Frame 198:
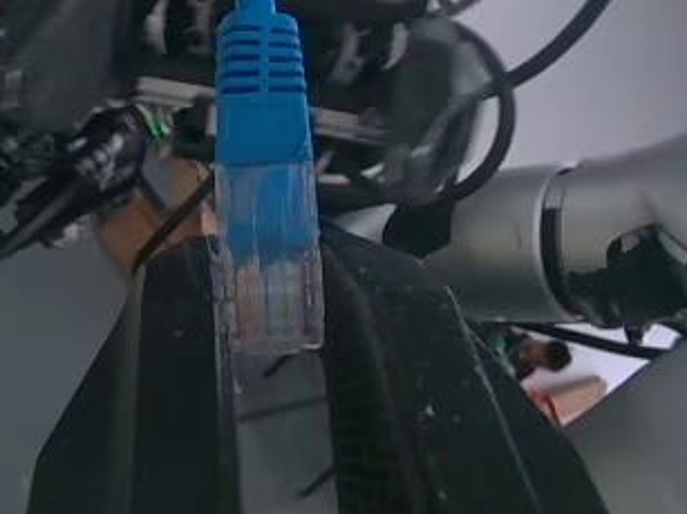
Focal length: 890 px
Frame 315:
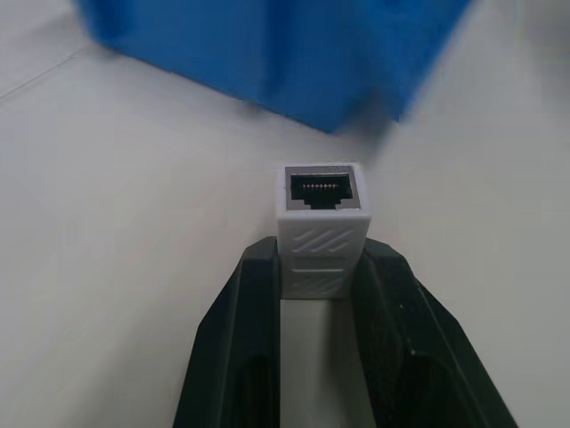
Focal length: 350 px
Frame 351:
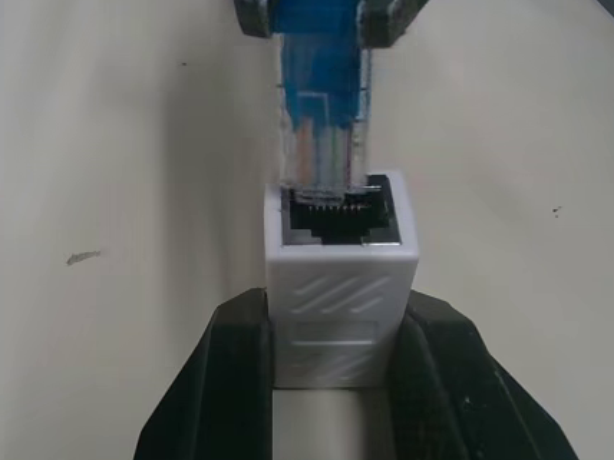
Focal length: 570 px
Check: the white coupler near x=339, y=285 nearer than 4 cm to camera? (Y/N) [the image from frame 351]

N

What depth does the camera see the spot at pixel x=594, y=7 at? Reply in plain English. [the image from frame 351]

The depth is 22.4 cm.

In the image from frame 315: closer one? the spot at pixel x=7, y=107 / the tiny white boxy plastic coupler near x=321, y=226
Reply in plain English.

The closer one is the tiny white boxy plastic coupler near x=321, y=226.

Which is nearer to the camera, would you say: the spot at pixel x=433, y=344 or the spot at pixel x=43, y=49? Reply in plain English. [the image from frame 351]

It looks like the spot at pixel x=433, y=344 is nearer.

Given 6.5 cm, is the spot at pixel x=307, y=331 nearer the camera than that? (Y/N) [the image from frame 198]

N

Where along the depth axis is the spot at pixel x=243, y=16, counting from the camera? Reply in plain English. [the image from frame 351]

I'd estimate 6.9 cm.

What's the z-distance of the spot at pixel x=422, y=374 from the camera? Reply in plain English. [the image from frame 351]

The camera is 7.3 cm from the spot at pixel x=422, y=374.

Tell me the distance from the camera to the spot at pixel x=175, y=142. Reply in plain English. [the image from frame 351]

I'd estimate 14.5 cm.

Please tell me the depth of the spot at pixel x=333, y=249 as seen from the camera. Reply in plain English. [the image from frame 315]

It's about 8.0 cm away.

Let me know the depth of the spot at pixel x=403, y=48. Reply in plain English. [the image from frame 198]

About 19.5 cm.

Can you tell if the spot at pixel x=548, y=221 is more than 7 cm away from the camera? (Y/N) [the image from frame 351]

Y

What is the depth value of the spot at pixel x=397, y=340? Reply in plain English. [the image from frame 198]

That's 7.6 cm.

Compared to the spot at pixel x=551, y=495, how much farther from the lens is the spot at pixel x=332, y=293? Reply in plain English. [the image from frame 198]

Something like 2.3 cm.

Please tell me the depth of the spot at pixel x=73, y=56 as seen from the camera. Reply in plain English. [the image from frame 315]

Estimated at 16.4 cm.

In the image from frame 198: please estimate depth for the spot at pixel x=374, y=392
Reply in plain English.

Estimated at 7.3 cm.

